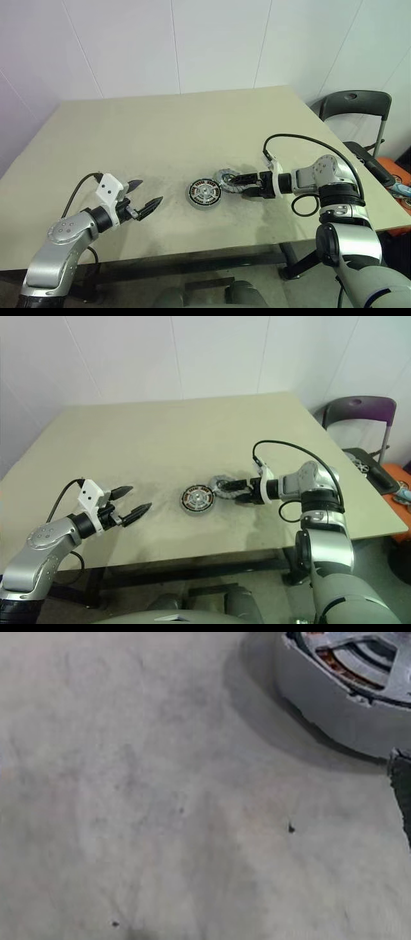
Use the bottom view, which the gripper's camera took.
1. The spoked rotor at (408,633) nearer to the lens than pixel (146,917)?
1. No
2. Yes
1
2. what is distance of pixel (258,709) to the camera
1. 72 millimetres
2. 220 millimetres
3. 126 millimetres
2
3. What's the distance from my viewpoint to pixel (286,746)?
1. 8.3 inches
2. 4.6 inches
1
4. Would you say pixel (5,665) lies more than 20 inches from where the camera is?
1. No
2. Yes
1
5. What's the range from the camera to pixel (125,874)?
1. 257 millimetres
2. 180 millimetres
2
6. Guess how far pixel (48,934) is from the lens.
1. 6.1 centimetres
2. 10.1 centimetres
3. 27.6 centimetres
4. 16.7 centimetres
4
